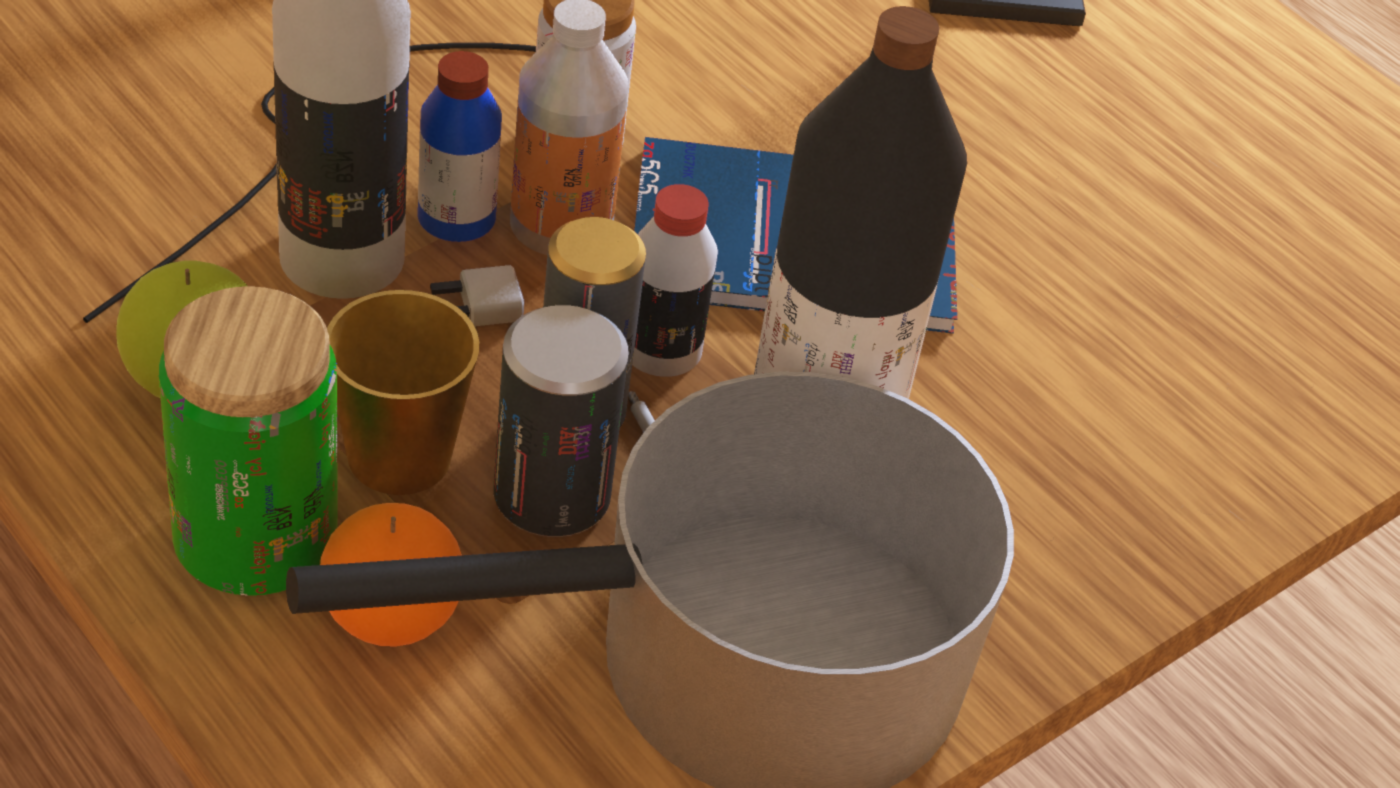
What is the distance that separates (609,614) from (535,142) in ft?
1.051

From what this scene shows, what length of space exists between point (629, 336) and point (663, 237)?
0.067 meters

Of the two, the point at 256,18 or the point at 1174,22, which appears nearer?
the point at 256,18

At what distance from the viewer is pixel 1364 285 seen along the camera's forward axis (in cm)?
150.1

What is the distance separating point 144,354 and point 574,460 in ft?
0.816

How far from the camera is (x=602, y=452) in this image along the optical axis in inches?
48.72

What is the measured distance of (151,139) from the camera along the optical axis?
4.825 ft

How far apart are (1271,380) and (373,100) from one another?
576 millimetres

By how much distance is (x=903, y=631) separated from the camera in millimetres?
1253

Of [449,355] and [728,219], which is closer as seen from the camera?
[449,355]

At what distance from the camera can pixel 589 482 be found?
49.13 inches

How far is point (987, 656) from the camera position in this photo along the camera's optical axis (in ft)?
4.109

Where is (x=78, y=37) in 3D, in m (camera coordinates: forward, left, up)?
(1.534, 0.413, 0.237)

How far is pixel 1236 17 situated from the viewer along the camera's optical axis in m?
1.695

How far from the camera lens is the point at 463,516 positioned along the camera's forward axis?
128.0 cm

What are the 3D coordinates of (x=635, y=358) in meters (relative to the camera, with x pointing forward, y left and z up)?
(1.371, 0.038, 0.021)

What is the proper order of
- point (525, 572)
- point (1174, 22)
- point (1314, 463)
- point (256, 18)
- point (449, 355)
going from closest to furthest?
point (525, 572), point (449, 355), point (1314, 463), point (256, 18), point (1174, 22)
